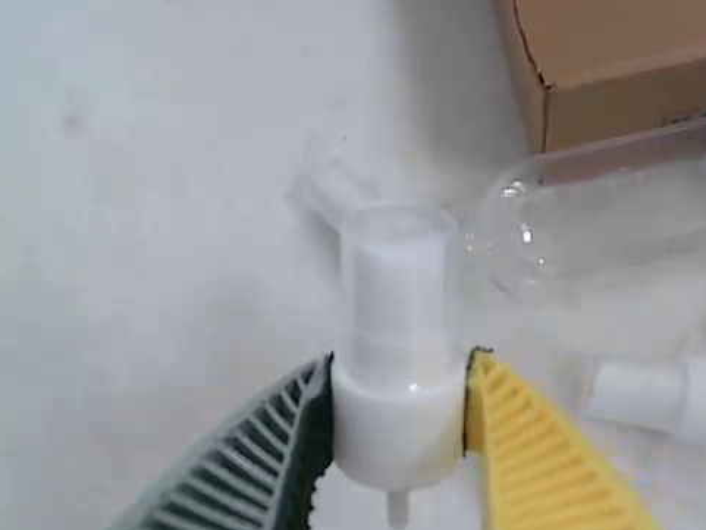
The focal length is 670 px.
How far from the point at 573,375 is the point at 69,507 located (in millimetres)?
153

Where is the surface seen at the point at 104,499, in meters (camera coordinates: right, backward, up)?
(-0.073, -0.202, -0.070)

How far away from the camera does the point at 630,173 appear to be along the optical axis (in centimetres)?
19.3

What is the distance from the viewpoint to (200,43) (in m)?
0.248

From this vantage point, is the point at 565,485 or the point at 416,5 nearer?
the point at 565,485

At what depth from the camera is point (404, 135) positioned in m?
0.221

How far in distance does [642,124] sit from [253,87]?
0.427 ft

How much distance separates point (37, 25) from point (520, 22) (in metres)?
0.189

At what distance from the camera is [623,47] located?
20.3cm

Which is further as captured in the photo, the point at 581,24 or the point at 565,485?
the point at 581,24

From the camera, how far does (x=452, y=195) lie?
210mm

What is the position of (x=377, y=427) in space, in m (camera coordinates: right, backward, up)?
(0.004, -0.113, -0.028)

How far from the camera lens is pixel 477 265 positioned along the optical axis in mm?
196

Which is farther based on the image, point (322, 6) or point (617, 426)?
point (322, 6)

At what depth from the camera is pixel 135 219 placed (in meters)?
0.231

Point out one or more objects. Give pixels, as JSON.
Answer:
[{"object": "clear bottles", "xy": [658, 195]}]

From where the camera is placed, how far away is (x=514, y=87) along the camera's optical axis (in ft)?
0.708
